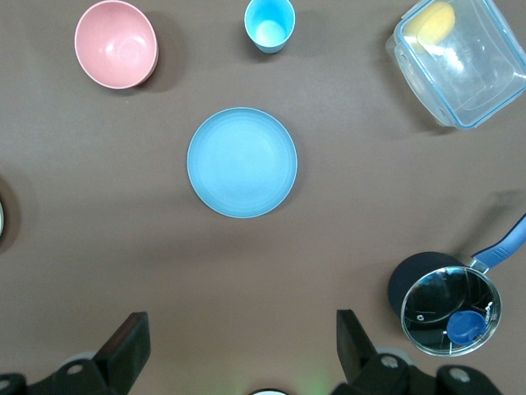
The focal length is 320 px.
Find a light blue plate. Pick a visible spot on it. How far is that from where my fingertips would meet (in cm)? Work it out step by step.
Where the fingertips would meet: at (244, 314), depth ~ 16.4 cm
Light blue plate: at (242, 162), depth ~ 59.1 cm
Ahead = object depth - fingertip depth = 59.1 - 16.4 = 42.7 cm
Right of the fingertips ~ -3.2 cm
Down from the fingertips ~ -12.7 cm
Distance = sqrt(ahead**2 + right**2 + down**2) = sqrt(42.7**2 + (-3.2)**2 + (-12.7)**2) = 44.7 cm
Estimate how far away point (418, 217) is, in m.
0.597
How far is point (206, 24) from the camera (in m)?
0.550
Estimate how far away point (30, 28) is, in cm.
56.2
